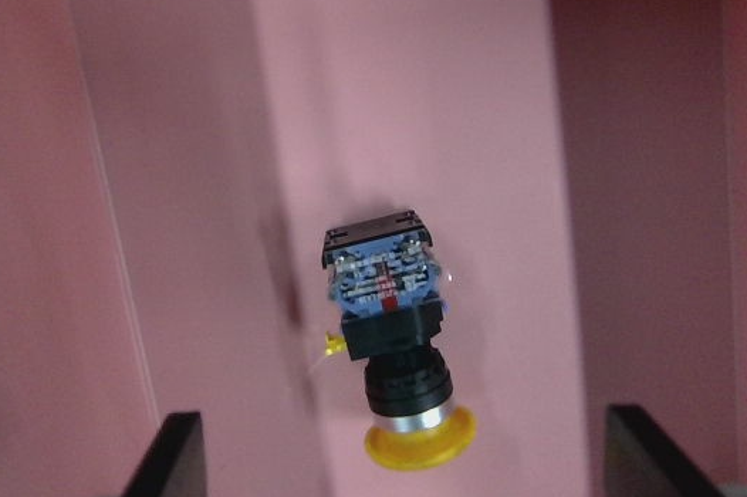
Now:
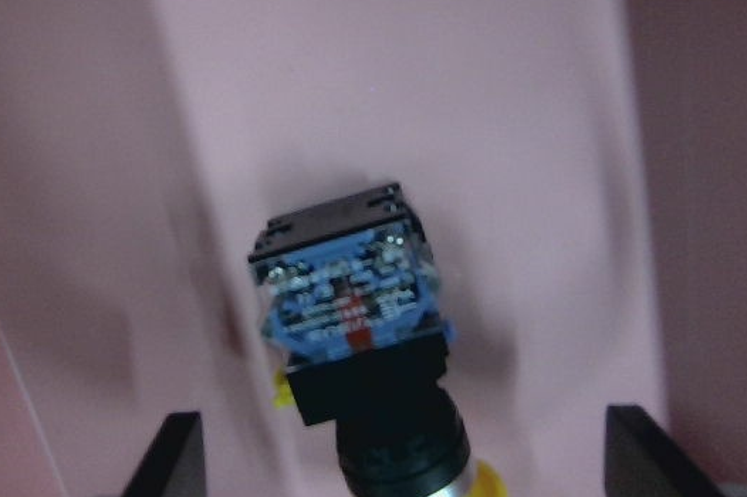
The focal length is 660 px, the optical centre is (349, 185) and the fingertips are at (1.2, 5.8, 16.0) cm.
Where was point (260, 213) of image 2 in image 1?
[323, 227]
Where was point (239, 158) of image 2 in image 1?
[312, 190]
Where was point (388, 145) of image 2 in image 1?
[408, 186]
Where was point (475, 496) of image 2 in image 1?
[453, 422]
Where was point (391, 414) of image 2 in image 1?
[405, 355]
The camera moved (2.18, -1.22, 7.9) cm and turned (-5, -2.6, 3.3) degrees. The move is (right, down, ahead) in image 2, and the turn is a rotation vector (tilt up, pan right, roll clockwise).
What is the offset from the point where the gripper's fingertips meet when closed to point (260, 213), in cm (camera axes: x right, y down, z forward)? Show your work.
In image 1: (323, 227)
Lens distortion: small
Corrected for the turn = (323, 227) rotated by (5, 2.6, -3.3) degrees = (354, 170)
Parallax in x = 354 - 260 = 94 px
Pixels from centre = 354 - 349 = 5 px
Depth = (focal length · move right - pixels from centre · move ahead) / parallax = (660 · 2.18 - 5 · 7.9) / 94 = (1438.8 - 39.5) / 94 = 1399.3 / 94 = 14.9 cm
Right of the camera = (x - centre x) · depth / focal length = (260 - 349) · 14.9 / 660 = -2.0 cm
Down from the camera = (y - centre y) · depth / focal length = (213 - 185) · 14.9 / 660 = 0.6 cm
From the fingertips = (right, down, depth) - fingertips = (-2.0, 0.6, 14.9) - (1.2, 5.8, 16.0) = (-3.2, -5.2, -1.1) cm
Is that point where the fingertips would close? no
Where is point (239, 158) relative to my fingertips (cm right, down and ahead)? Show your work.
In image 1: (312, 190)
Lens distortion: small
Corrected for the turn = (312, 190) rotated by (5, 2.6, -3.3) degrees = (341, 134)
Parallax in x = 341 - 239 = 102 px
Pixels from centre = 341 - 349 = -8 px
Depth = (focal length · move right - pixels from centre · move ahead) / parallax = (660 · 2.18 - (-8) · 7.9) / 102 = (1438.8 - (-63.2)) / 102 = 1502 / 102 = 14.7 cm
Right of the camera = (x - centre x) · depth / focal length = (239 - 349) · 14.7 / 660 = -2.5 cm
Down from the camera = (y - centre y) · depth / focal length = (158 - 185) · 14.7 / 660 = -0.6 cm
From the fingertips = (right, down, depth) - fingertips = (-2.5, -0.6, 14.7) - (1.2, 5.8, 16.0) = (-3.7, -6.4, -1.3) cm
Is that point where the fingertips would close? no
